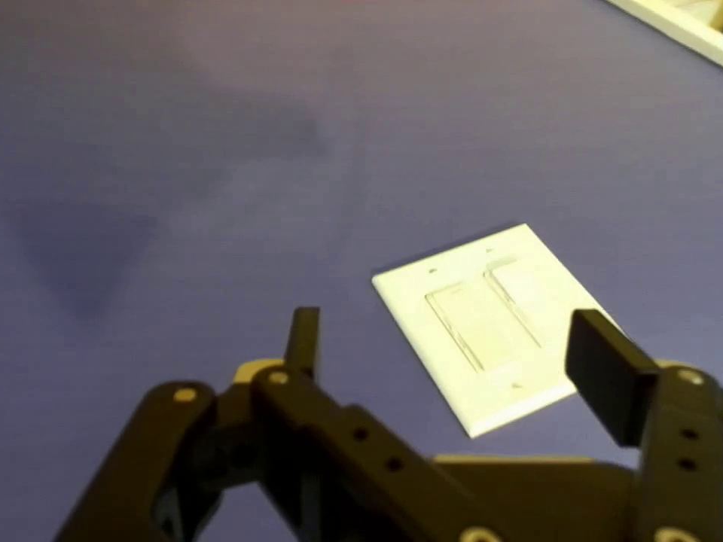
1. So how far away from us is pixel (x=251, y=272) in this picture? Round it. Tell me briefly.
The z-distance from the camera to pixel (x=251, y=272) is 0.38 metres.
2. I want the one farther from the camera, pixel (x=218, y=259) or pixel (x=130, y=389). Tell me briefly.
Depth comparison of pixel (x=218, y=259) and pixel (x=130, y=389): the farther is pixel (x=218, y=259).
3. Can you tell how far the switch plate seen at (x=492, y=320) is from the camera? Round it. Tell me briefly.
The switch plate seen at (x=492, y=320) sits 0.35 metres from the camera.
4. I need to know if pixel (x=339, y=266) is closer than 0.17 metres to the camera.
No
5. Relative to the camera, is pixel (x=422, y=304) farther off than pixel (x=621, y=32)?
No
